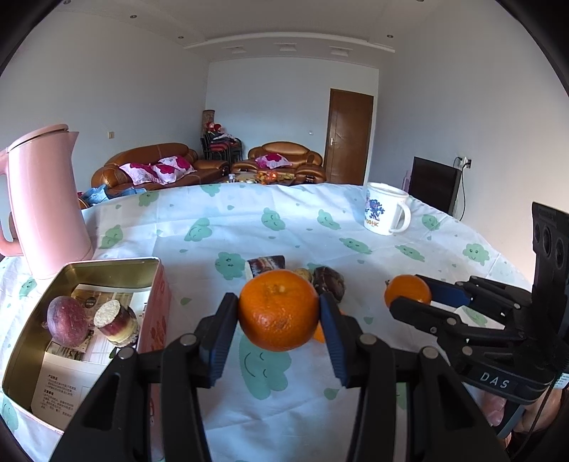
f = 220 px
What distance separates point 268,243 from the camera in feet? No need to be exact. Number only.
1

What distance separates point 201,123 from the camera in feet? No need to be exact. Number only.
13

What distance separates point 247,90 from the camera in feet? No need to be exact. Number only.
12

